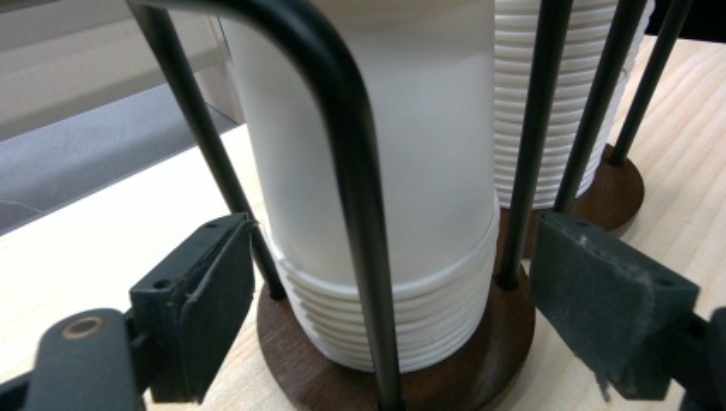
what depth is the surface at (413, 367) at
No need to be exact. Spell it out. One hundred seventeen millimetres.
Quick sanity check: the surface at (288, 204) more than 200 millimetres out from the camera? No.
The surface at (216, 136) or the surface at (266, 278), farther from camera? The surface at (266, 278).
Compute the depth of the surface at (725, 166) in camera coordinates. No need to be exact. Spell it out. One hundred ninety-four millimetres.
How far is the surface at (262, 261) from where the picture was taken? No need to be exact. Spell it out. One hundred twenty-six millimetres.
